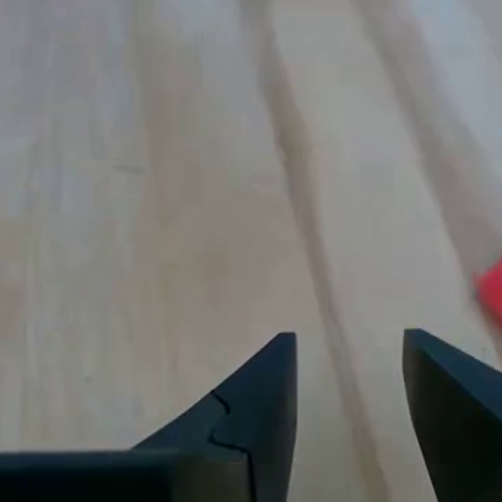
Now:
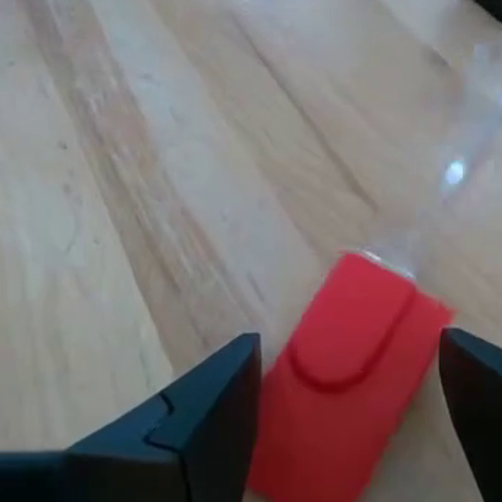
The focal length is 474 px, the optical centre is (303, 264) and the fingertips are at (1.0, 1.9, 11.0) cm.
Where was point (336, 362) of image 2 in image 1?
out of view
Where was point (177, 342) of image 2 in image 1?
[455, 219]
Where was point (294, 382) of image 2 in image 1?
out of view
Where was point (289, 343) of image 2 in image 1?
out of view
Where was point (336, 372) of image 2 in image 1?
out of view
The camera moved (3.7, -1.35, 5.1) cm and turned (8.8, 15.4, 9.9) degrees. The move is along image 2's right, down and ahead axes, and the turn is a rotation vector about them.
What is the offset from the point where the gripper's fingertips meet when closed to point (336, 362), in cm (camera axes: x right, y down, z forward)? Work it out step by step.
Match in image 1: out of view, so can't triangulate
Estimated depth ≈ 10.7 cm
Right of the camera = (x - centre x) * depth / focal length = (336 - 303) * 10.7 / 474 = 0.7 cm
Down from the camera = (y - centre y) * depth / focal length = (362 - 264) * 10.7 / 474 = 2.2 cm
Offset = (right, down, depth) - fingertips = (0.7, 2.2, 10.7) - (1.0, 1.9, 11.0) = (-0.3, 0.3, -0.3) cm
Is that point where the fingertips would close? yes
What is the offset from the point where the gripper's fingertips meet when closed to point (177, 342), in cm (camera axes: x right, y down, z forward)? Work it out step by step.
Match in image 1: (455, 219)
Lens distortion: small
With the camera's turn undone = (455, 219) rotated by (-8.8, -15.4, -9.9) degrees = (319, 279)
Disparity in x = 319 - 177 = 142 px
Pixels from centre = 319 - 303 = 16 px
Depth = (focal length * move right - pixels from centre * move ahead) / disparity = (474 * 3.7 - 16 * 5.1) / 142 = (1753.8 - 81.6) / 142 = 1672.2 / 142 = 11.8 cm
Right of the camera = (x - centre x) * depth / focal length = (177 - 303) * 11.8 / 474 = -3.1 cm
Down from the camera = (y - centre y) * depth / focal length = (342 - 264) * 11.8 / 474 = 1.9 cm
Offset = (right, down, depth) - fingertips = (-3.1, 1.9, 11.8) - (1.0, 1.9, 11.0) = (-4.1, 0.0, 0.8) cm
Is that point where the fingertips would close? maybe
